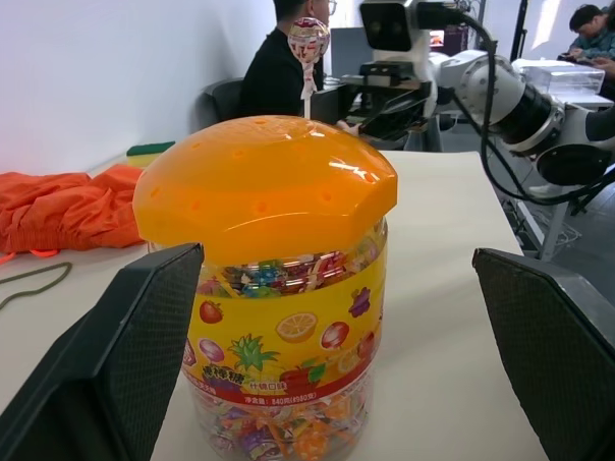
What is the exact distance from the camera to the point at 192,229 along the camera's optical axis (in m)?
0.163

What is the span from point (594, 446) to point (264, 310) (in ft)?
0.431

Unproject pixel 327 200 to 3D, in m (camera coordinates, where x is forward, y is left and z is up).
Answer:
(0.162, -0.008, 0.012)

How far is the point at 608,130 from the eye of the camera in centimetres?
37.3

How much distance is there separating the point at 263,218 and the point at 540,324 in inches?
4.17

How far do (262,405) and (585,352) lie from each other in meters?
0.174

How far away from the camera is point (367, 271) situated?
188 millimetres

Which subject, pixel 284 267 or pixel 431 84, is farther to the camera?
pixel 431 84

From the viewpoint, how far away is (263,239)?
158 mm

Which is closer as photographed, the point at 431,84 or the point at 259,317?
the point at 259,317

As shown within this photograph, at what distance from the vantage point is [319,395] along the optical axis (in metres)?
0.208

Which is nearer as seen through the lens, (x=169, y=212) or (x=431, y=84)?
(x=169, y=212)

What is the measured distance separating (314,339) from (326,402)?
49mm

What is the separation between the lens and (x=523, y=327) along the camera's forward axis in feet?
0.254

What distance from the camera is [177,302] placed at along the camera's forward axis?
0.269 feet

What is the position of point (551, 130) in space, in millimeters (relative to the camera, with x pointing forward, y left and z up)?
(389, -240, 98)

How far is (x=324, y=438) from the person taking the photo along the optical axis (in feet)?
0.754

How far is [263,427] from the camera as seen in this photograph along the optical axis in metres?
0.217

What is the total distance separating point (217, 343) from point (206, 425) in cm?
9.0

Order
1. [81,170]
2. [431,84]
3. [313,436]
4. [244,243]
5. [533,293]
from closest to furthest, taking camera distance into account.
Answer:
[533,293], [244,243], [313,436], [431,84], [81,170]

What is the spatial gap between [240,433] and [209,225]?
5.15 inches

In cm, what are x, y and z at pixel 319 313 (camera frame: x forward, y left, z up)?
(18.2, -0.5, -3.8)

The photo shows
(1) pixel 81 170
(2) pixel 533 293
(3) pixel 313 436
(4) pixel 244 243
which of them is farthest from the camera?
(1) pixel 81 170
